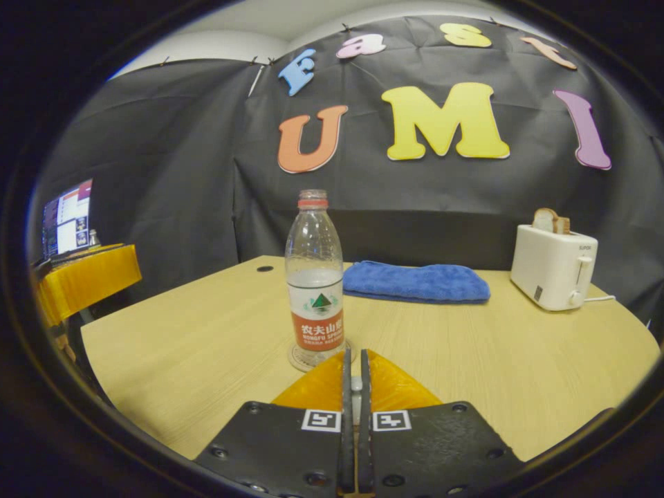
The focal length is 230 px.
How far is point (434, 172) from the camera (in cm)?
59.9
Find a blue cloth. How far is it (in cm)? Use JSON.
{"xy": [441, 284], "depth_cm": 47.3}
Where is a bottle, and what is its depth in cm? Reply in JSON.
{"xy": [312, 243], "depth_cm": 21.2}
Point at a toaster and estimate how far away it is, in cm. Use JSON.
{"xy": [546, 263], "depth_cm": 32.9}
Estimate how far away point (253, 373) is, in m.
0.24
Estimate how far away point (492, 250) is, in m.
0.60
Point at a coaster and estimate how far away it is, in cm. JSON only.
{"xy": [297, 360], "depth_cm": 26.6}
